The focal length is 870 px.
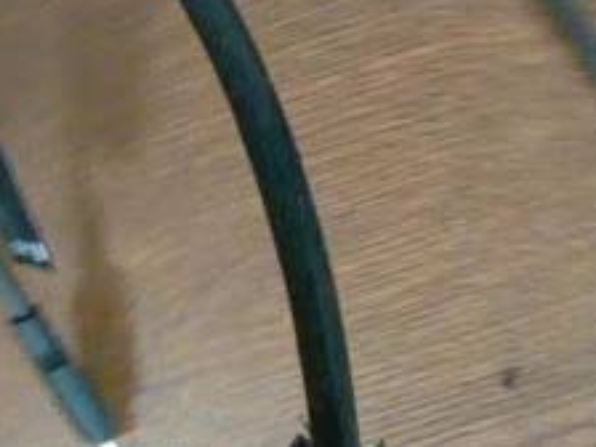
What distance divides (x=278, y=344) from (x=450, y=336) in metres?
0.037

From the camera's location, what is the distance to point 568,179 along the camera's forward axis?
16.9cm

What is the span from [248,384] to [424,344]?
0.132 feet

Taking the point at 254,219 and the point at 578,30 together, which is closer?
the point at 578,30

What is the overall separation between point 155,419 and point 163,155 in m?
0.060

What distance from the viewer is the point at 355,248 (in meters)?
0.181

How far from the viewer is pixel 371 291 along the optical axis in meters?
0.182

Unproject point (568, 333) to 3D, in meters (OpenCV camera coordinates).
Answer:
(0.056, 0.023, 0.175)

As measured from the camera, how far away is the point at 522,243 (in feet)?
0.569

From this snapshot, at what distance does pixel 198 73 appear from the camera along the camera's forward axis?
0.591 feet

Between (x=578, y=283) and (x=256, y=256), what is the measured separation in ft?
0.220

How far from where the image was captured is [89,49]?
0.184 m

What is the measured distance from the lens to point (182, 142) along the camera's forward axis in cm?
18.4

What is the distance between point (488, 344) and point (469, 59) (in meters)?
0.059

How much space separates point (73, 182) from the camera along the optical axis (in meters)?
0.191

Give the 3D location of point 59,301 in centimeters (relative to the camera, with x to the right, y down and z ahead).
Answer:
(-5.3, 1.7, 19.8)

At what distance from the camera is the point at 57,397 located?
20.4 centimetres

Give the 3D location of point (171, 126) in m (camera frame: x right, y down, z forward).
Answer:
(-0.026, -0.021, 0.184)

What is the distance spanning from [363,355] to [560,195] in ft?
0.176

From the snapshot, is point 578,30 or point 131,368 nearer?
point 578,30
